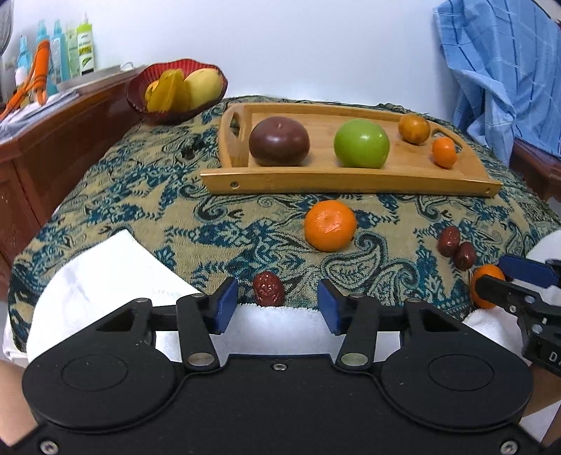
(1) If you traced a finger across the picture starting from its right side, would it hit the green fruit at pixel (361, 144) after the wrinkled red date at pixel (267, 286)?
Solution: No.
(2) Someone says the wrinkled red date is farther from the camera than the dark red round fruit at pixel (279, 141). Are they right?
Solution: No.
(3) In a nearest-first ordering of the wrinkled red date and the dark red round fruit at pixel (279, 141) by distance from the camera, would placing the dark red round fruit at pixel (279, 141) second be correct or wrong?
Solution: Correct.
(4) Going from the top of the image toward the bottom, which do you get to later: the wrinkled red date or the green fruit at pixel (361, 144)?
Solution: The wrinkled red date.
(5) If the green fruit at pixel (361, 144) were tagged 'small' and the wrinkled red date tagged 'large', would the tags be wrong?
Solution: Yes.
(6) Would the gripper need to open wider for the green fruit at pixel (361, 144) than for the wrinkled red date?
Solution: Yes.
